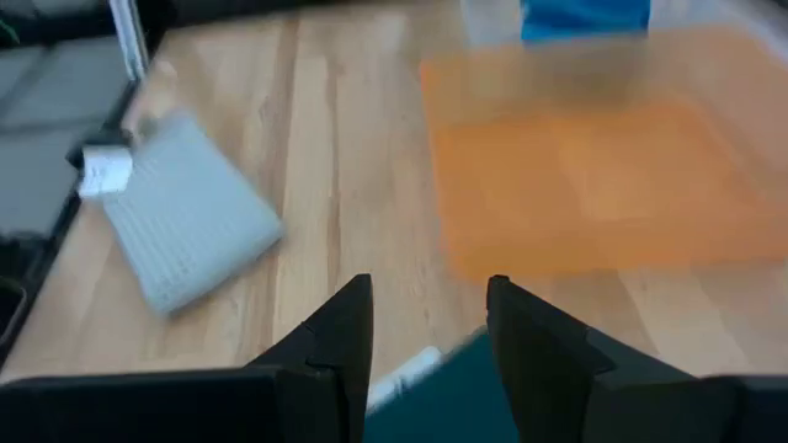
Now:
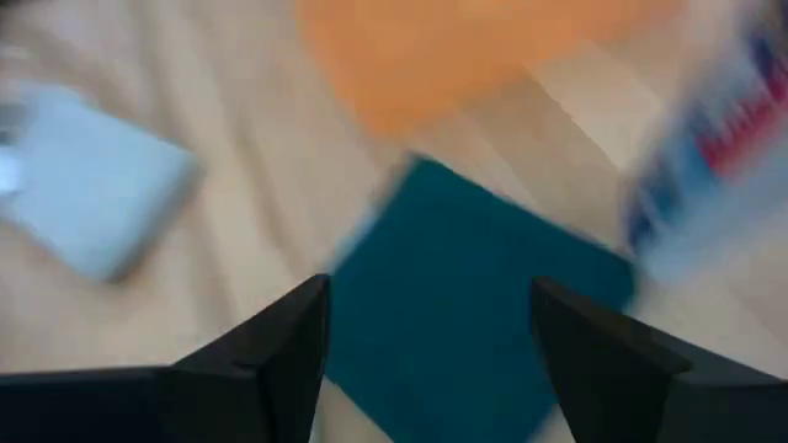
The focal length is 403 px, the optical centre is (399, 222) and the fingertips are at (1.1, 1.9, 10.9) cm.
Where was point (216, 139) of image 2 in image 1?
[307, 216]
